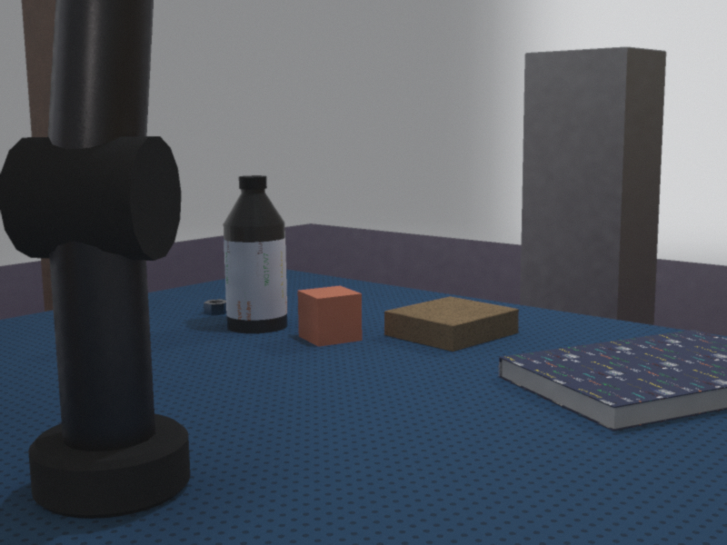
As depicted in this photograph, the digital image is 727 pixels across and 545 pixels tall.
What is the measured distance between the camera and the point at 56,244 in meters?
0.519

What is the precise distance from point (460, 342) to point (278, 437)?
11.27 inches

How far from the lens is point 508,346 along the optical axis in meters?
0.902

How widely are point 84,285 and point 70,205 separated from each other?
4.8 centimetres

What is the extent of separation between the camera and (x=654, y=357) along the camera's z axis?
786 mm

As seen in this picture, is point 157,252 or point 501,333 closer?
point 157,252

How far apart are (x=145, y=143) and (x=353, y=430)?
0.273m

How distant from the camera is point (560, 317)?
102.6 cm

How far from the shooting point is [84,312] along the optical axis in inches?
20.54

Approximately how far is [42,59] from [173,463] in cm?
205.6

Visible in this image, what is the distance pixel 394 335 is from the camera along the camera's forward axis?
0.940 m

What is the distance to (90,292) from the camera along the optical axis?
520mm

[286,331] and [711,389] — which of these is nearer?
[711,389]

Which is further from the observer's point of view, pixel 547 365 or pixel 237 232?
pixel 237 232

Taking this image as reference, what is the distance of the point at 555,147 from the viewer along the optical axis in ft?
9.304

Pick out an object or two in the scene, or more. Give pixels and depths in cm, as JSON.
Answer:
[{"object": "nut", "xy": [214, 307], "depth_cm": 105.5}, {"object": "bottle", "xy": [254, 262], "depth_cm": 95.2}]

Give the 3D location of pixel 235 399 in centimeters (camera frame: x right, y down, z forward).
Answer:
(-10.6, 10.5, 74.4)

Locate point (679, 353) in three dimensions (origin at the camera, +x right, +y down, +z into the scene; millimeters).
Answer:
(280, 72, 797)
